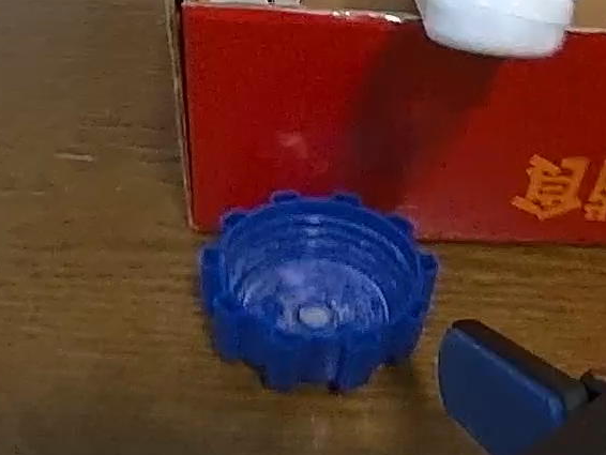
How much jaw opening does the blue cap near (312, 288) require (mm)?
51 mm
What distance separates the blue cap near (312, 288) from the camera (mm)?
178 mm
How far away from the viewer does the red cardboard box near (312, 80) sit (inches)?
7.1 in
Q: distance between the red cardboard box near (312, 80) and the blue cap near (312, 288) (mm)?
47 mm
